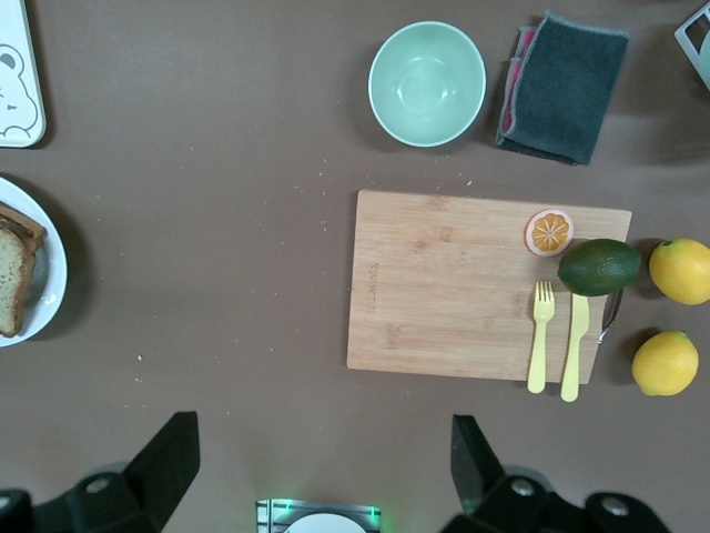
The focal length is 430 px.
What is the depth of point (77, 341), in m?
0.60
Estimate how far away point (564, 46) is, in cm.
45.6
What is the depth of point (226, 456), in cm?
64.5
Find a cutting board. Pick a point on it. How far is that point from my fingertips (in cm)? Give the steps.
Where the fingertips would meet: pixel (329, 424), depth ≈ 16.4 cm
Cutting board: pixel (444, 284), depth ≈ 53.9 cm
Ahead = object depth − fingertip depth = 53.9 − 16.4 = 37.5 cm
Right of the fingertips ≈ 11.9 cm
Down from the fingertips ≈ -3.9 cm
Straight-line distance = √(ahead² + right² + down²) = √(37.5² + 11.9² + (-3.9)²) = 39.5 cm
